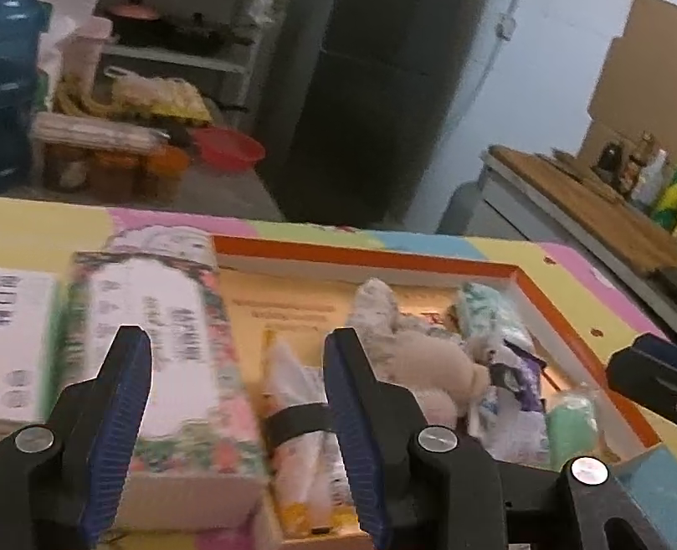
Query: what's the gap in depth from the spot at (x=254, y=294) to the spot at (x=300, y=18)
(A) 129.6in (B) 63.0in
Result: B
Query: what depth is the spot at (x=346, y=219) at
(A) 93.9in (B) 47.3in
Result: A
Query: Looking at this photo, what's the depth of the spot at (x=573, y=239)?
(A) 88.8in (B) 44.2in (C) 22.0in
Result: B
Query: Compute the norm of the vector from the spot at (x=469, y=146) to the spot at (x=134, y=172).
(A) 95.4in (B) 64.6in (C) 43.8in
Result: B
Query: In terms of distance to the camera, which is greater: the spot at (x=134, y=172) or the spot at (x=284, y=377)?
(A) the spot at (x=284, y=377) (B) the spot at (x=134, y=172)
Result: B
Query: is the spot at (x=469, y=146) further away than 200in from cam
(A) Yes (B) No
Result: B
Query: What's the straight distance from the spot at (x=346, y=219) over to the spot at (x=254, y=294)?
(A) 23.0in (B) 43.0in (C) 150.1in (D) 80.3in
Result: D
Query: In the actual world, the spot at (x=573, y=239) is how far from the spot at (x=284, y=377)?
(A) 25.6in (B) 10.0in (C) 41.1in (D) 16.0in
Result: C
